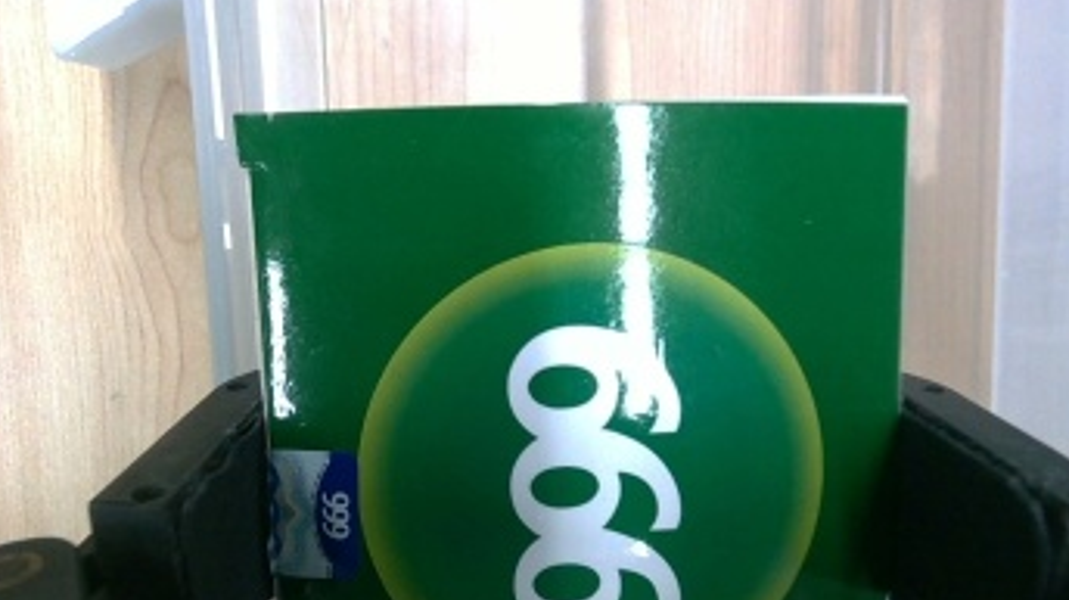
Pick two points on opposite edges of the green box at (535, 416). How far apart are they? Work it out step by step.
True span ≈ 6.9 cm
Edges: (271, 416), (896, 416)
Apparent span = 896 − 271 = 625 px
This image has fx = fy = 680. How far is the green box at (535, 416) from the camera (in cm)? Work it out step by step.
Distance = focal length × true span / apparent span = 680 × 6.9 / 625 = 7.5 cm
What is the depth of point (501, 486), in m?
0.072
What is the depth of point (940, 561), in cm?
7.1
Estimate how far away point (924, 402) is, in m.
0.076
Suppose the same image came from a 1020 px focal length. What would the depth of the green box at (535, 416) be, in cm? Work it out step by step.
Distance = focal length × true span / apparent span = 1020 × 6.9 / 625 = 11.3 cm
